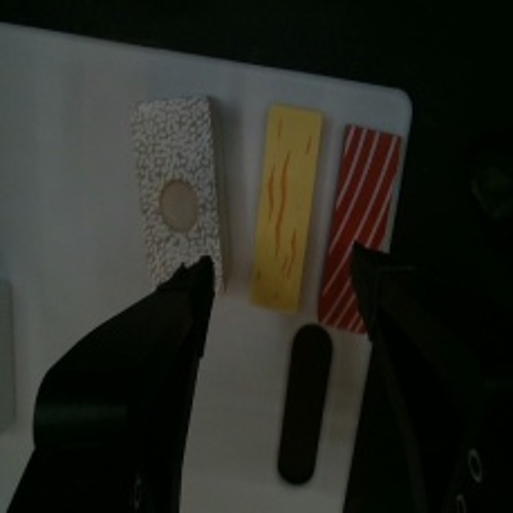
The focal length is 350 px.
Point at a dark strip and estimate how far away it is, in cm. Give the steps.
Pixel: (305, 399)
Opposite edges: (286, 402), (324, 407)
Size in pixels = sqrt((324 - 286)**2 + (407 - 402)**2) = 38 px
True size ~ 2.1 cm
Depth = focal length * true size / size in pixels = 350 * 2.1 / 38 = 19.3 cm
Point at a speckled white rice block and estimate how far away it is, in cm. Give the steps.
Pixel: (178, 182)
Opposite edges: (142, 201), (220, 193)
Size in pixels = sqrt((220 - 142)**2 + (201 - 193)**2) = 78 px
True size ~ 3.6 cm
Depth = focal length * true size / size in pixels = 350 * 3.6 / 78 = 16.2 cm
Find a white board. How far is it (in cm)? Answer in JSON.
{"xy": [68, 119], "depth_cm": 17.7}
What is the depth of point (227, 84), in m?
0.168
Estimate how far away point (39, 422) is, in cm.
7.0
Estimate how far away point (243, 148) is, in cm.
17.2
